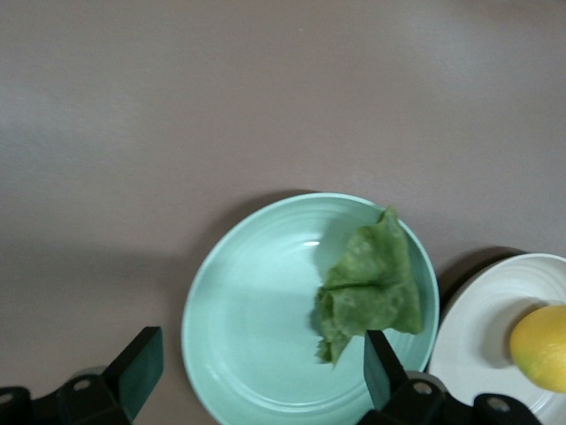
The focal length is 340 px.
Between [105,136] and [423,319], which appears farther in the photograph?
[423,319]

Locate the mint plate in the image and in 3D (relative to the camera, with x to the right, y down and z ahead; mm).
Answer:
(247, 328), at (-29, 83, 256)

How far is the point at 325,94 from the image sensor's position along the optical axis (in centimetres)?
26.1

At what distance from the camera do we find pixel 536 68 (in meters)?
0.302

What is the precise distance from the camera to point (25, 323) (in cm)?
22.9

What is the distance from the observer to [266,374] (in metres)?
0.262

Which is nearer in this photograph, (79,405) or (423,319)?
(79,405)

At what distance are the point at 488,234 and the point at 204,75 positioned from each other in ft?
0.904

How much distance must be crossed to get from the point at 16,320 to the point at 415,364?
0.296 m

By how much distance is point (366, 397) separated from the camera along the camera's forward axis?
0.281m

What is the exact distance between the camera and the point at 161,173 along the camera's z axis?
0.785ft

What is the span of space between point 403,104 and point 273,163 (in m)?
0.118

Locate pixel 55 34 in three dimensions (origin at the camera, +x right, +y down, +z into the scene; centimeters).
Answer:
(-14.7, -11.5, 21.6)

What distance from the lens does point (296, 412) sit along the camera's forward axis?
0.267 meters

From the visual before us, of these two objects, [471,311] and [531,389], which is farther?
[531,389]

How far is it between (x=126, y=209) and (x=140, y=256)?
0.112 ft

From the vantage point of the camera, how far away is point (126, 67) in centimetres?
22.8

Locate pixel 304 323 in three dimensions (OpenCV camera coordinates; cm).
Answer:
(1.5, 8.4, 26.9)
